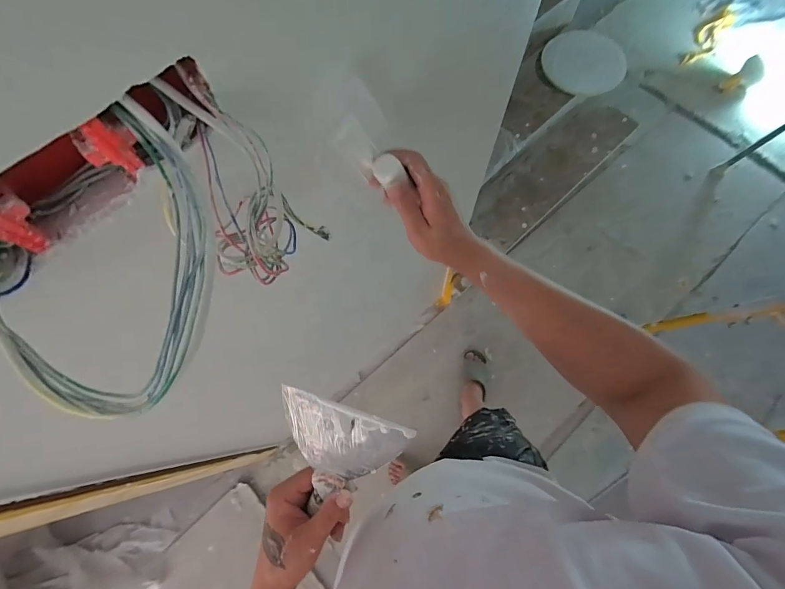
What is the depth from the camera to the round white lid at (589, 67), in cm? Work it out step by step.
Edges: (541, 63), (626, 63)
Actual size parallel to the image plane ≈ 31.6 cm
Size in the image = 626 - 541 = 85 px
Focal length ≈ 380 px
Depth = focal length × actual size / size in the image = 380 × 31.6 / 85 = 141.3 cm
